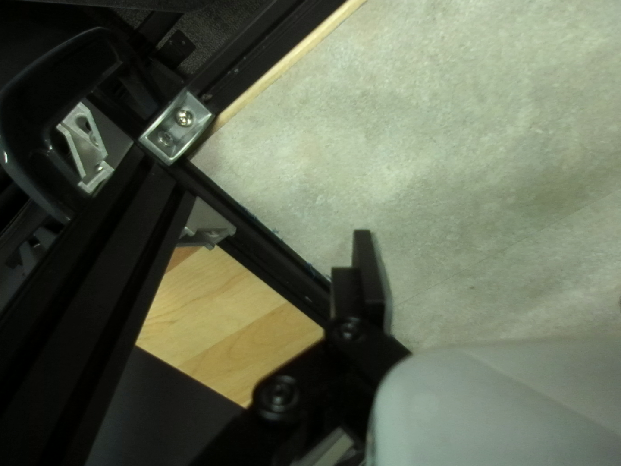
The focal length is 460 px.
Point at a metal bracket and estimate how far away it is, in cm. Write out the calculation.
Position in the image: (183, 120)
Endpoints: (154, 153), (201, 102)
Apparent size = sqrt((201 - 154)**2 + (153 - 102)**2) = 69 px
Physical size ~ 3.4 cm
Depth = focal length * physical size / apparent size = 460 * 3.4 / 69 = 22.7 cm
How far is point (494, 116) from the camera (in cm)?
23.2
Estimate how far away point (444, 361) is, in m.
0.078
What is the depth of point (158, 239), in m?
0.202
